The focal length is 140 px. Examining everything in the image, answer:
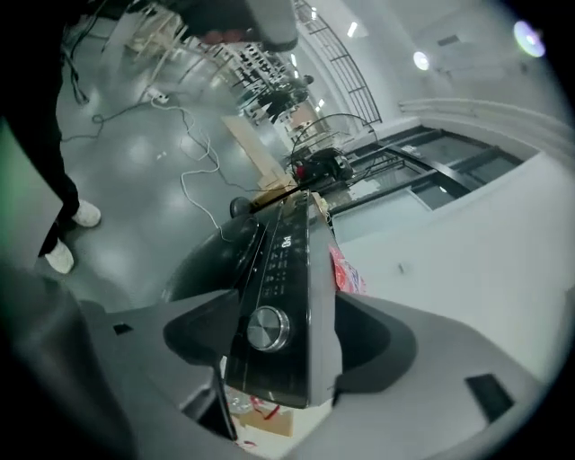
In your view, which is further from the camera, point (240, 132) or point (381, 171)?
point (381, 171)

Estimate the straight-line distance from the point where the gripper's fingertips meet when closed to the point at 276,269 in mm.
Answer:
159

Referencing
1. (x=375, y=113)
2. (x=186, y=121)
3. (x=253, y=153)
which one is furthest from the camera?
(x=375, y=113)

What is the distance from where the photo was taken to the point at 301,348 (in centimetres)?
14.4

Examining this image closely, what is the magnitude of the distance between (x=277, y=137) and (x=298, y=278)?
381.5 centimetres

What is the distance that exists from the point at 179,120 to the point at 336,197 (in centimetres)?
250.1

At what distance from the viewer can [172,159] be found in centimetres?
88.5

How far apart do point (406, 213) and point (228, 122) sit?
283.6cm

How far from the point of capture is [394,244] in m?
0.866

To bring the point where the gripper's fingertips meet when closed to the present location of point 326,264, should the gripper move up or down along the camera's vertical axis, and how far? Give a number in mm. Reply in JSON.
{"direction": "down", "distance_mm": 51}

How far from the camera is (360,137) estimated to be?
3.534m

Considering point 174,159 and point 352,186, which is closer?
point 174,159

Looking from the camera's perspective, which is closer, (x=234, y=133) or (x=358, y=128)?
(x=234, y=133)

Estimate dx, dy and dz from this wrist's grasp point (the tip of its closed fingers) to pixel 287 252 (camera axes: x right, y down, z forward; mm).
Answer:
(10, 1, 179)

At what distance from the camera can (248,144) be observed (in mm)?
2017

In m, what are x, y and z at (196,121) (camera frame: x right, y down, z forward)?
(-1.087, -1.266, 1.206)

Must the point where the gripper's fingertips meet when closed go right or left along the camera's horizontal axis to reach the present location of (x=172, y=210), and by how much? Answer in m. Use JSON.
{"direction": "left", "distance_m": 0.832}

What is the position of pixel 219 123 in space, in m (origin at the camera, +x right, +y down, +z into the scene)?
(-0.965, -1.491, 1.559)

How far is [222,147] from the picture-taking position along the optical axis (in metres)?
1.480

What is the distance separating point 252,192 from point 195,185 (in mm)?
755

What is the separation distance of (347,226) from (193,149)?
6.613 feet

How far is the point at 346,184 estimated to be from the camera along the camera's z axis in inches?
96.15

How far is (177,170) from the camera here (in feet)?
3.002

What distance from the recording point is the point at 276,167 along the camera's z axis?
2.525 meters

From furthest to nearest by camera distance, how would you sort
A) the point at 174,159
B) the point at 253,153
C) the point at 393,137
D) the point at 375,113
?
the point at 375,113 → the point at 393,137 → the point at 253,153 → the point at 174,159

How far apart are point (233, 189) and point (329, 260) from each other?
53.80 inches

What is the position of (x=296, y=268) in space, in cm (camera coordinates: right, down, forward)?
(1.9, 7.6, 24.2)
